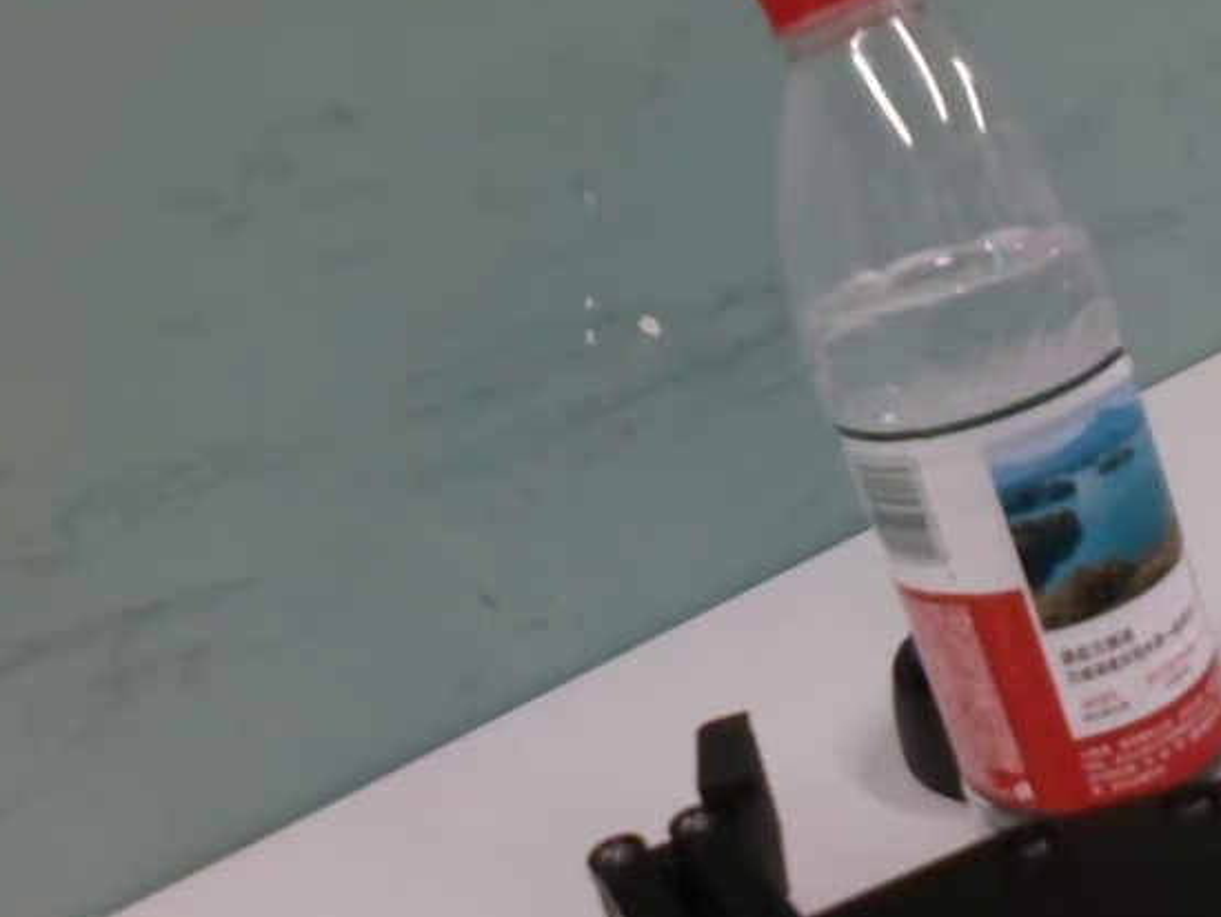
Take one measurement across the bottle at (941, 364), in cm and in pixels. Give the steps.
Real span ≈ 6.1 cm
Opposite edges: (824, 402), (1114, 309)
Span in the image = √((1114 − 824)² + (402 − 309)²) = 305 px
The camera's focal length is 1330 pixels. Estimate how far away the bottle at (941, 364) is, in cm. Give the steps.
Distance = focal length × real span ÷ span in the image = 1330 × 6.1 ÷ 305 = 26.6 cm
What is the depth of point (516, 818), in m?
0.456
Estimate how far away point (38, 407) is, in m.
0.468
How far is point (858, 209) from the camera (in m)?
0.268
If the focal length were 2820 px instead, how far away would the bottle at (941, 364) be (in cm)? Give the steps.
Distance = focal length × real span ÷ span in the image = 2820 × 6.1 ÷ 305 = 56.4 cm
